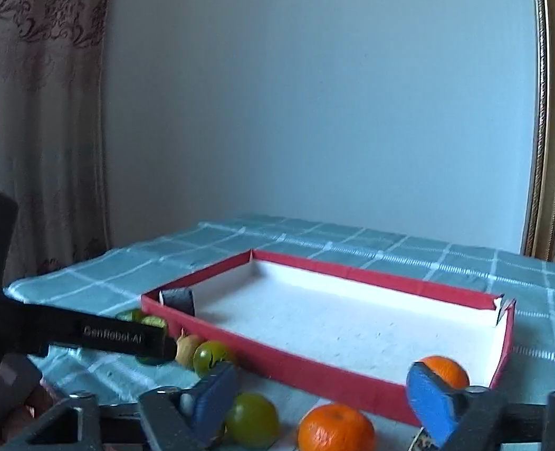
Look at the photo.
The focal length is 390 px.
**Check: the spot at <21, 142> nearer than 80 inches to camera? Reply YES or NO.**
YES

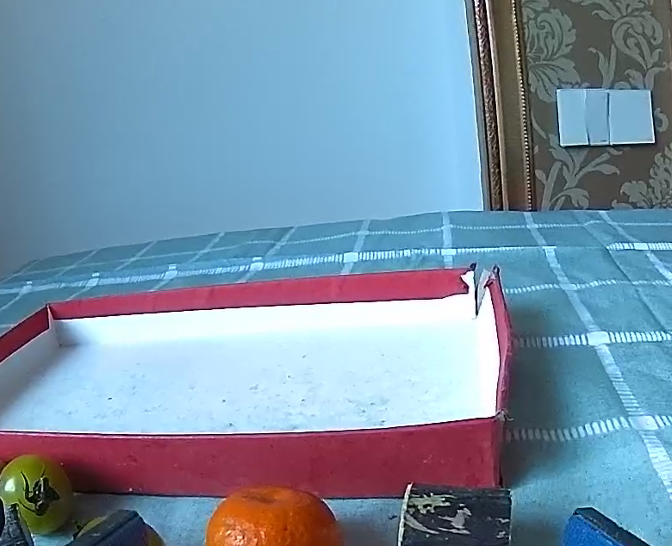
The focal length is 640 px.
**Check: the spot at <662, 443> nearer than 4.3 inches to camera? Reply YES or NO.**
NO

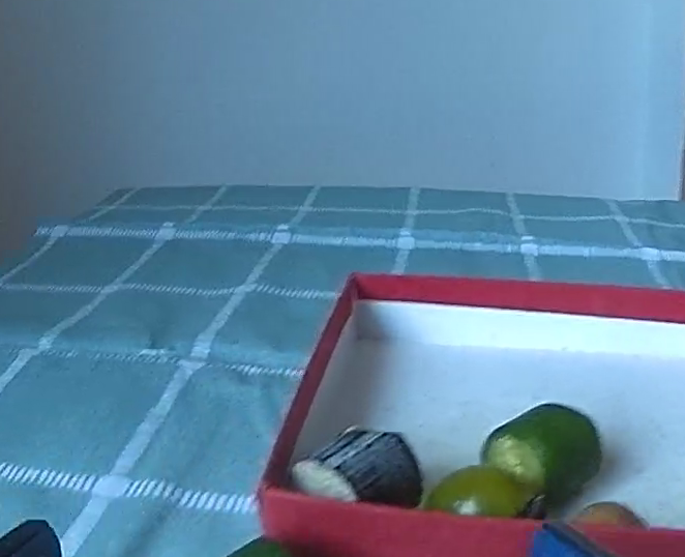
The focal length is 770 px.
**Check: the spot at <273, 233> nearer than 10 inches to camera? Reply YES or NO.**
NO

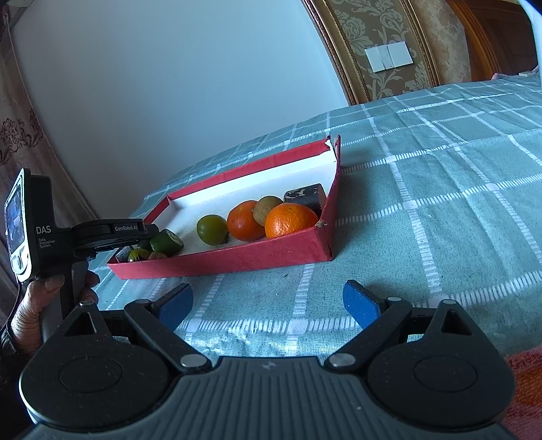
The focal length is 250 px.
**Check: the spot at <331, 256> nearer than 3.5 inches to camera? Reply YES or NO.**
NO

